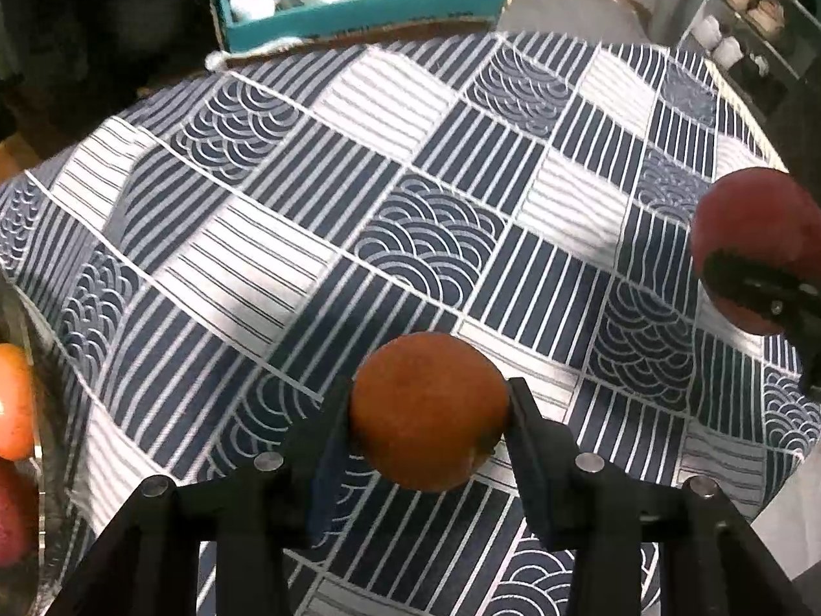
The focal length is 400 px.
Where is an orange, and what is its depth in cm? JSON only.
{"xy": [427, 400], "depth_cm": 9.6}
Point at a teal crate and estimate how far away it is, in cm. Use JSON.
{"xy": [481, 2], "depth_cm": 40.0}
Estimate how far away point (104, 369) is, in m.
0.151
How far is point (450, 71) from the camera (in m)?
0.261
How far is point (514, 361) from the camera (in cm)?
20.3
